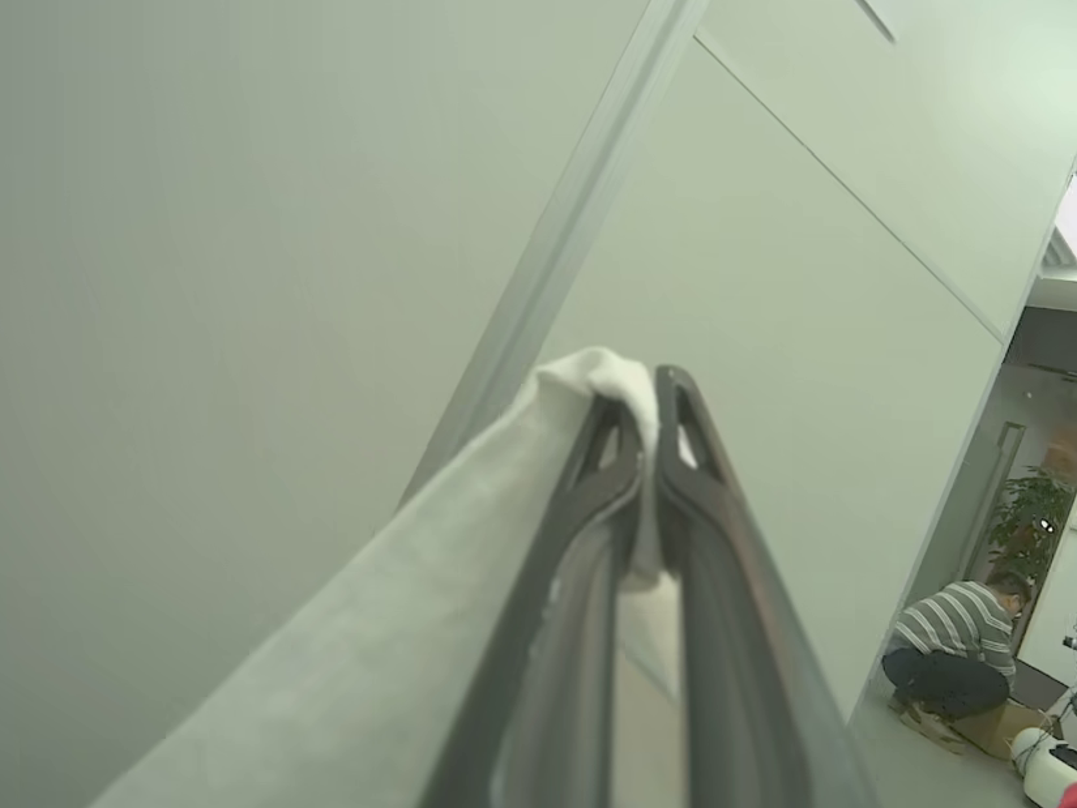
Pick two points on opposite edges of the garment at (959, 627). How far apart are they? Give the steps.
Actual size ≈ 30.8 cm
Edge pixels: (952, 654), (971, 582)
Size in pixels = sqrt((971 - 952)^2 + (654 - 582)^2) = 74 px
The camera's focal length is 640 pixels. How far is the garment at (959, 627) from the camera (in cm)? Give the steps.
Distance = focal length * actual size / size in pixels = 640 * 30.8 / 74 = 266.4 cm
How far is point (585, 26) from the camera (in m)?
0.596
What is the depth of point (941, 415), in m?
1.071
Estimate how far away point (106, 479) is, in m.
0.457
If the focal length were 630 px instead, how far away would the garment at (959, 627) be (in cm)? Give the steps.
Distance = focal length * actual size / size in pixels = 630 * 30.8 / 74 = 262.2 cm
